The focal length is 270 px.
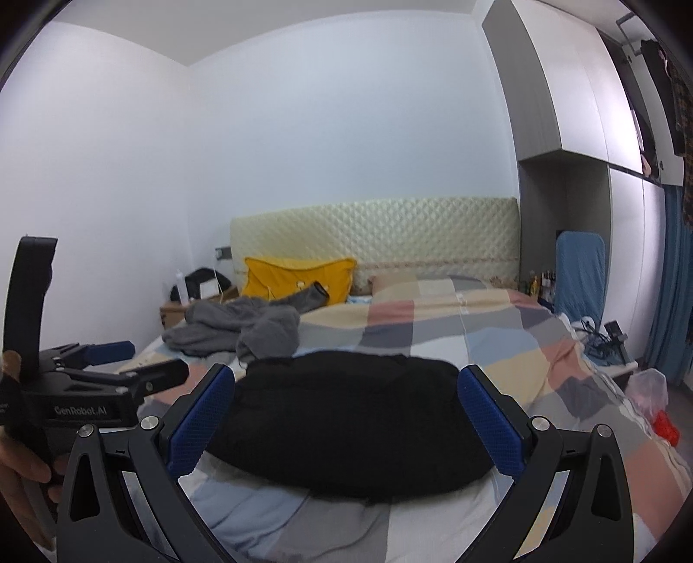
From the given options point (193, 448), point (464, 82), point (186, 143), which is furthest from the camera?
point (186, 143)

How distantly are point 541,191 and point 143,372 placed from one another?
1.750 metres

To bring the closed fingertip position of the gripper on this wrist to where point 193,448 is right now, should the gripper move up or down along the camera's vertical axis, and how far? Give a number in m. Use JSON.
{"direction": "down", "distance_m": 0.021}

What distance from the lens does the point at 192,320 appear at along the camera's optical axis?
3.369 feet

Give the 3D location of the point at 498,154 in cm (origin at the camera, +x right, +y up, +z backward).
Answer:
(90.9, 78.7, -122.9)

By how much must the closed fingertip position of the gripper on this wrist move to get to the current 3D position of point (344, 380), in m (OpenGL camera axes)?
(-0.001, -0.126, -0.319)

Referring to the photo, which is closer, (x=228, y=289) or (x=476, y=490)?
(x=476, y=490)

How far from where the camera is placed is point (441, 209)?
1.300 metres

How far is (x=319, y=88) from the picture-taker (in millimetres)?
1315

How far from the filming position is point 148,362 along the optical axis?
2.582ft

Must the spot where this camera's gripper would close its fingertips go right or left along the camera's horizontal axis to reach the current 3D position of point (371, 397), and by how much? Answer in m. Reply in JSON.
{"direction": "right", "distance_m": 0.044}

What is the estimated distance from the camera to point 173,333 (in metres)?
0.906

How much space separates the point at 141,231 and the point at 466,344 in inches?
71.06

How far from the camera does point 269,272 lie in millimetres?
1419

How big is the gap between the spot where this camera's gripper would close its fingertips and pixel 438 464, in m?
0.313

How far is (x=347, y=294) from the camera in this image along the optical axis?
4.361 feet

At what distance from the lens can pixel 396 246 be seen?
1.395 meters

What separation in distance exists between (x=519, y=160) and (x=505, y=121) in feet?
0.905

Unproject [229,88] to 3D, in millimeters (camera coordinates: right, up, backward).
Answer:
(-831, 1446, -1390)

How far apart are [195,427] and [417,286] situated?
119.7cm

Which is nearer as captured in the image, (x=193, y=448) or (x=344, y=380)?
(x=193, y=448)

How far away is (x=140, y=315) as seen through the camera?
128.1cm

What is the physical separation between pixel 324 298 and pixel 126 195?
1.360 metres

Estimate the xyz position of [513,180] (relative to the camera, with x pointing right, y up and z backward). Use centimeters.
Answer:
(99.8, 63.4, -125.0)

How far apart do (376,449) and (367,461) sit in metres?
0.022

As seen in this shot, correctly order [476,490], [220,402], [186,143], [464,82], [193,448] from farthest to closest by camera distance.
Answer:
1. [186,143]
2. [464,82]
3. [476,490]
4. [220,402]
5. [193,448]

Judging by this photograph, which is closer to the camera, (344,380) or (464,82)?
(344,380)
